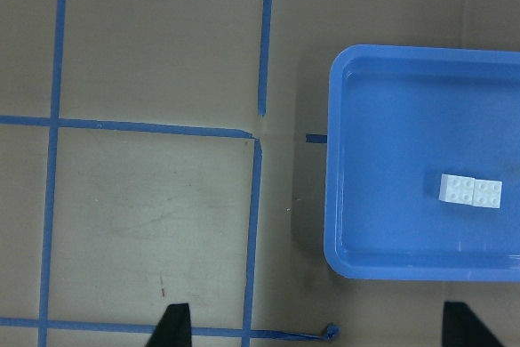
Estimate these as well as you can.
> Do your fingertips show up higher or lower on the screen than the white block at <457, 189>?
Lower.
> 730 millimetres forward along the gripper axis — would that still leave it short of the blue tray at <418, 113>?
Nope.
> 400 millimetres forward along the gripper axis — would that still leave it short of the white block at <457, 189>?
Nope.
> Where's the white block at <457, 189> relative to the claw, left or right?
Right.
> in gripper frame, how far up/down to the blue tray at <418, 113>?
Up 74 millimetres.
